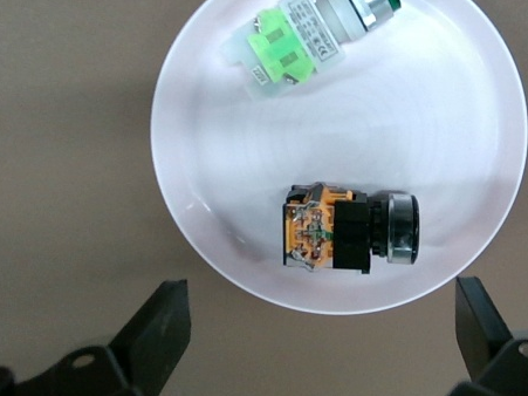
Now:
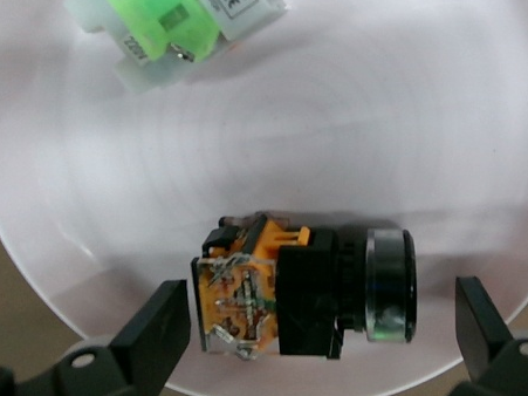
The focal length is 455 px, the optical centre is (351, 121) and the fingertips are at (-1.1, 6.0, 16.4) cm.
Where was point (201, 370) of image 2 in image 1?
[275, 281]
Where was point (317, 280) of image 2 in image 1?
[359, 220]
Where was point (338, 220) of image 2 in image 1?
[369, 189]
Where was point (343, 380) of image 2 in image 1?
[367, 291]
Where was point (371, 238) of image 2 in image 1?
[391, 199]
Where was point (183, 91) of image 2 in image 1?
[277, 102]
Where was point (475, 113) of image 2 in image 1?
[458, 122]
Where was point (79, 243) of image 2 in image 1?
[200, 198]
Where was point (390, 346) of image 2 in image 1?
[401, 266]
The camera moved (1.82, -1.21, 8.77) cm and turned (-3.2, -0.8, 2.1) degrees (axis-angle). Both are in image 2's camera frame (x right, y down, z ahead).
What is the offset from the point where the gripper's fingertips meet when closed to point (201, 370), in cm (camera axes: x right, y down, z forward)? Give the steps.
Match in image 1: (275, 281)
Lens distortion: small
Without the rotation = (275, 281) rotated by (3.2, 0.8, -2.1) degrees = (288, 255)
Disparity in y = 255 - 370 = -115 px
Pixels from centre = 255 - 121 = 134 px
Depth = (focal length * move down - pixels from centre * move ahead) / disparity = (455 * (-1.21) - 134 * 8.77) / (-115) = (-550.55 - 1175.18) / (-115) = -1725.73 / (-115) = 15.0 cm
Right of the camera = (x - centre x) * depth / focal length = (201 - 351) * 15.0 / 455 = -4.9 cm
Down from the camera = (y - centre y) * depth / focal length = (370 - 121) * 15.0 / 455 = 8.2 cm
From the fingertips = (right, down, depth) - fingertips = (-4.9, 8.2, 15.0) - (-1.1, 6.0, 16.4) = (-3.8, 2.2, -1.4) cm
Between the fingers? no
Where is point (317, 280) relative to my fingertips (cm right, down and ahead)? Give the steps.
Match in image 1: (359, 220)
Lens distortion: small
Without the rotation = (359, 220) rotated by (3.2, 0.8, -2.1) degrees = (368, 193)
Disparity in y = 193 - 280 = -87 px
Pixels from centre = 193 - 121 = 72 px
Depth = (focal length * move down - pixels from centre * move ahead) / disparity = (455 * (-1.21) - 72 * 8.77) / (-87) = (-550.55 - 631.44) / (-87) = -1181.99 / (-87) = 13.6 cm
Right of the camera = (x - centre x) * depth / focal length = (317 - 351) * 13.6 / 455 = -1.0 cm
Down from the camera = (y - centre y) * depth / focal length = (280 - 121) * 13.6 / 455 = 4.8 cm
From the fingertips = (right, down, depth) - fingertips = (-1.0, 4.8, 13.6) - (-1.1, 6.0, 16.4) = (0.1, -1.2, -2.8) cm
Between the fingers? maybe
